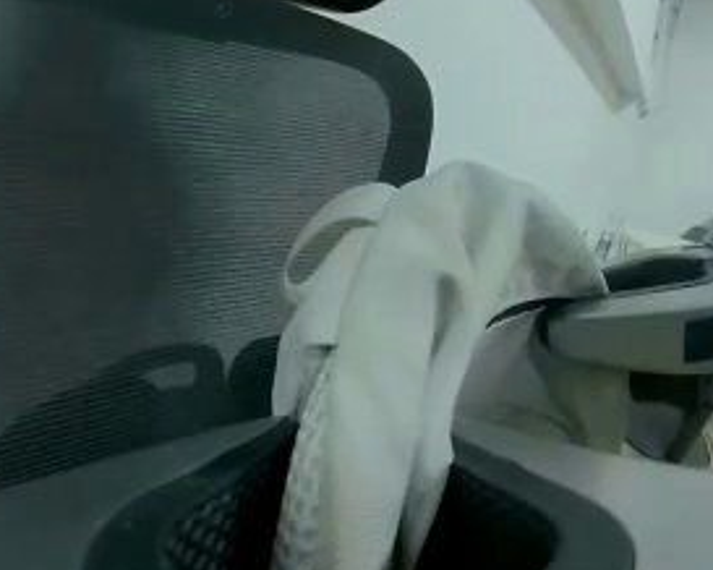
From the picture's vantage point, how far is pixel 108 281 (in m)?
0.264

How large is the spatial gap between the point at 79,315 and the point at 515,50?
40.80 inches

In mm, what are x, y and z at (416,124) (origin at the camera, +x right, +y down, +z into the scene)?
(65, -169, 392)

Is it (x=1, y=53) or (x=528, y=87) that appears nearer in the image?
(x=1, y=53)

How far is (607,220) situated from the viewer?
2524mm

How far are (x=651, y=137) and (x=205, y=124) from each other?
322.1cm

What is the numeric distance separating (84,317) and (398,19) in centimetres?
57.5

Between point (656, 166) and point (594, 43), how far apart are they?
1.638m

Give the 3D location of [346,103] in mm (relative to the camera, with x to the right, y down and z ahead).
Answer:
(-9, -172, 347)

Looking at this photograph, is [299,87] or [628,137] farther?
[628,137]

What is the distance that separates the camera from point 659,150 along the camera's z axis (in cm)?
235.1

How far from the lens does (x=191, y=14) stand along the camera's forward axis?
233mm

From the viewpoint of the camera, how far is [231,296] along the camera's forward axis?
0.348 meters

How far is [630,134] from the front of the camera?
2.340m

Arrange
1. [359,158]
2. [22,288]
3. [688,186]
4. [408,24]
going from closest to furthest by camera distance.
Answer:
[22,288] < [359,158] < [408,24] < [688,186]

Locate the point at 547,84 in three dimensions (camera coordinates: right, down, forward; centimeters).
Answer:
(60.2, -60.5, 106.1)

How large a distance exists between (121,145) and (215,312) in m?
0.165

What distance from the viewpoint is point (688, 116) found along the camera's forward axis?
2.184 metres

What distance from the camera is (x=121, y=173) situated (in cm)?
24.3

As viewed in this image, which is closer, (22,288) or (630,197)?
(22,288)

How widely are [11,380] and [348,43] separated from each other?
15.74 inches

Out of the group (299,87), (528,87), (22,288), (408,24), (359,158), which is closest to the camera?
(22,288)

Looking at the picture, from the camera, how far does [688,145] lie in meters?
2.225
